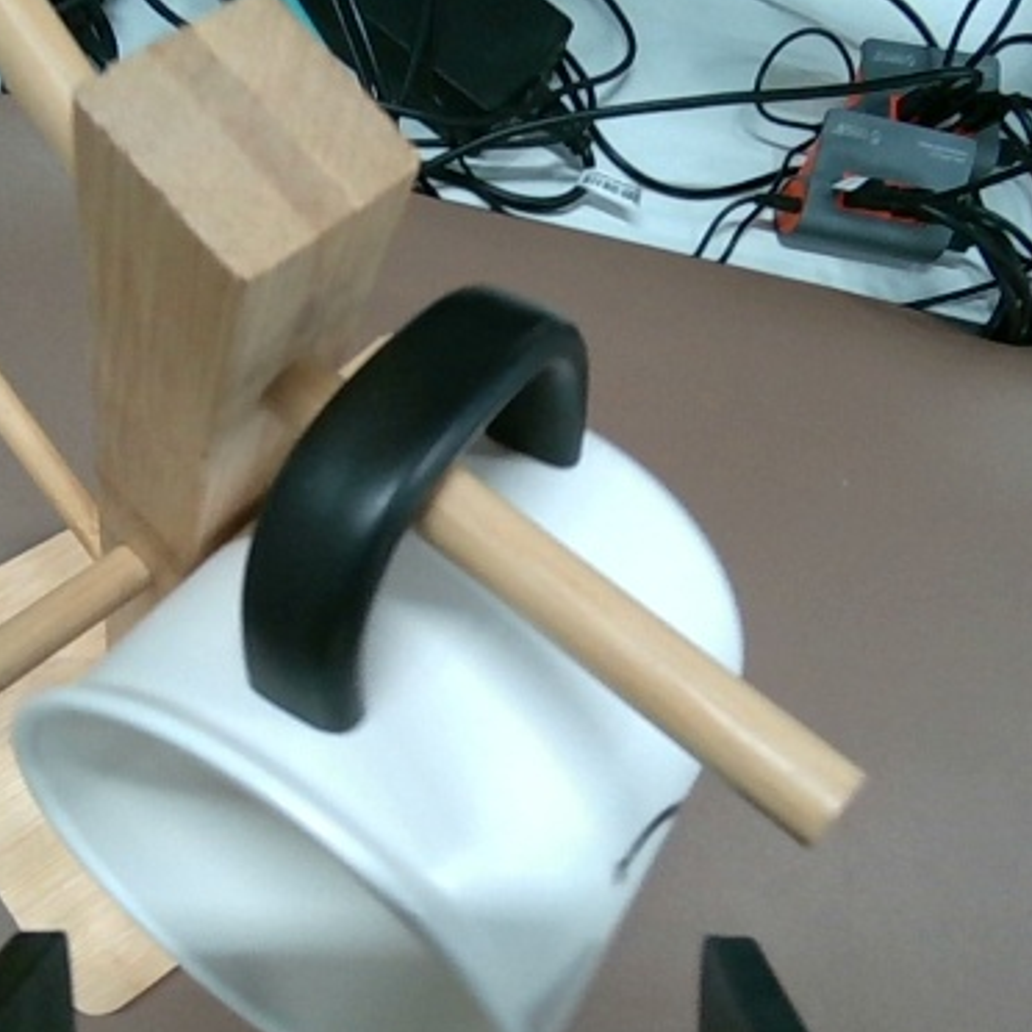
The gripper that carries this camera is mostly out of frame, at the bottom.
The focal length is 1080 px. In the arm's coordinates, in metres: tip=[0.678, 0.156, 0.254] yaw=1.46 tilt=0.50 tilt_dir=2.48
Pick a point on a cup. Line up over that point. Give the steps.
Cup: at (417, 828)
Going straight down, the gripper lands at: (333, 988)
Error right in the picture: about -0.002 m
Error up in the picture: about 0.022 m
Picture right, in the arm's axes = (cos(yaw), sin(yaw)) = (cos(1.46), sin(1.46)) = (0.111, 0.994)
Picture up, in the arm's axes = (-sin(yaw), cos(yaw)) = (-0.994, 0.111)
Move = error right * picture right + error up * picture up = -0.002 * (0.111, 0.994) + 0.022 * (-0.994, 0.111) = (-0.022, 0.000) m
New position = tip + move = (0.678, 0.156) + (-0.022, 0.000) = (0.656, 0.156) m
Distance to move = sqrt((-0.022)^2 + 0.000^2) = 0.022 m
Already lined up (within 0.02 m)? 0.022 >= 0.02, so no
